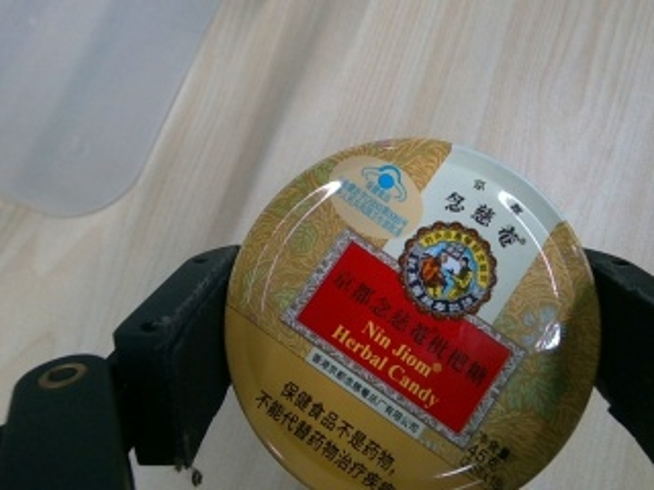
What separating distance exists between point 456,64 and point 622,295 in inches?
5.56

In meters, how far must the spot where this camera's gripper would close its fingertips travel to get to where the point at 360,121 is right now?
0.093

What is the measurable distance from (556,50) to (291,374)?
18.6cm

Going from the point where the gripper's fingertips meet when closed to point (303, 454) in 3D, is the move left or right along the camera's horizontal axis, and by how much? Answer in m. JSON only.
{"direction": "left", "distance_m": 0.023}

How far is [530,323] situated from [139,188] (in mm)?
157

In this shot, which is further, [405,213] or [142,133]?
[142,133]

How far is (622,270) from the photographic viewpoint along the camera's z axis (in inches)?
3.21

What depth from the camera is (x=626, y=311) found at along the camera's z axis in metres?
0.076

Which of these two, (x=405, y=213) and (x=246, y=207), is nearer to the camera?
(x=405, y=213)

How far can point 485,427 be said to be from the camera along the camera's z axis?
2.99 inches

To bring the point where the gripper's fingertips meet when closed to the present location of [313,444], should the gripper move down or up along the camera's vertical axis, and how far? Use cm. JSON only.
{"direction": "down", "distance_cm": 2.8}

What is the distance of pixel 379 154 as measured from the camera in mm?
83

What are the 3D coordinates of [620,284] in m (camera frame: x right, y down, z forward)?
(0.054, 0.007, 0.078)

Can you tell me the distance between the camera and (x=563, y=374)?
76 millimetres

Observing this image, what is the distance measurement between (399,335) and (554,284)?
3.0cm

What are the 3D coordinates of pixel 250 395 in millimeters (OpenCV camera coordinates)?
(-14, 27, 82)

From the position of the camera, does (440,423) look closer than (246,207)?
Yes

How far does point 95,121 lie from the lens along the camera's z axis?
0.620 ft

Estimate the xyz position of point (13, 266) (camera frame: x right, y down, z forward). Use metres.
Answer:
(-0.119, 0.008, 0.178)

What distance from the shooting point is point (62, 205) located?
0.182 metres

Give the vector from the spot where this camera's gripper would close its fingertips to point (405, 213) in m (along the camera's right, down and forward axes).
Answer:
(-0.005, -0.013, -0.032)

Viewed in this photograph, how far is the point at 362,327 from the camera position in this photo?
7.9 centimetres

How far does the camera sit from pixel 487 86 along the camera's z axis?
0.604 ft

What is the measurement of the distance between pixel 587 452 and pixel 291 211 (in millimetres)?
150
